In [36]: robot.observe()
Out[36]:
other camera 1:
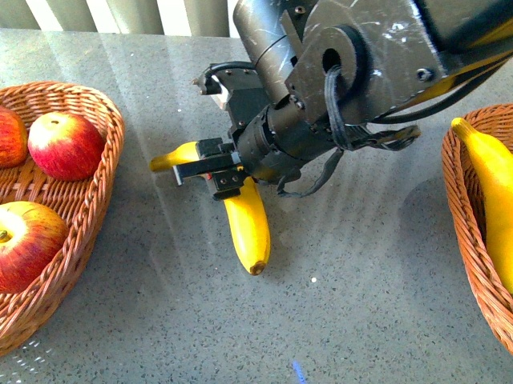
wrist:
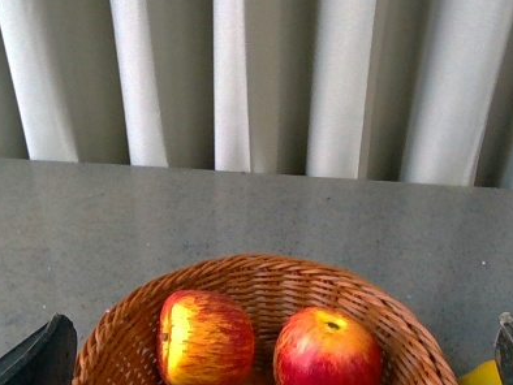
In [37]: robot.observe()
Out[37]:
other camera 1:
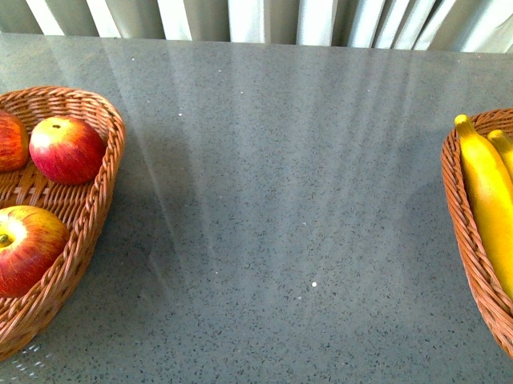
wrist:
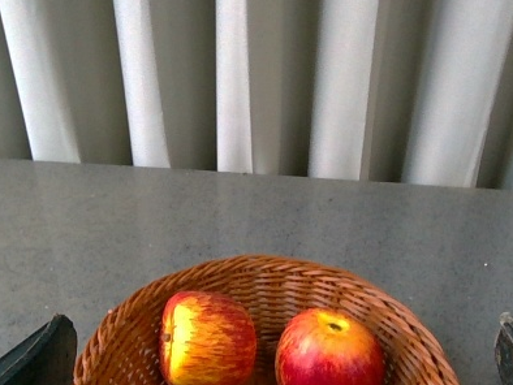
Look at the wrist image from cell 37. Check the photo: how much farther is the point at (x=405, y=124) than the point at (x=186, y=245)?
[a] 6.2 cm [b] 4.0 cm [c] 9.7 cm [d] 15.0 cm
[d] 15.0 cm
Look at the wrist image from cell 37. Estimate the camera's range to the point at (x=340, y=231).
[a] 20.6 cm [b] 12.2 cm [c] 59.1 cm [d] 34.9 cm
[c] 59.1 cm
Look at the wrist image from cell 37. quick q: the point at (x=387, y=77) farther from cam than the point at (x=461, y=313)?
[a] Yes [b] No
[a] Yes
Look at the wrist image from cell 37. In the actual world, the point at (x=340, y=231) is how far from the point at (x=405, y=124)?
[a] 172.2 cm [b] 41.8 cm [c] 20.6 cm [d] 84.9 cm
[c] 20.6 cm
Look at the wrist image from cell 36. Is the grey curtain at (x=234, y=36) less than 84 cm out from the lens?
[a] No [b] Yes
[b] Yes
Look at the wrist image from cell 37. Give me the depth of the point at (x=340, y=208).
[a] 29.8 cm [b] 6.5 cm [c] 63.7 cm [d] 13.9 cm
[c] 63.7 cm
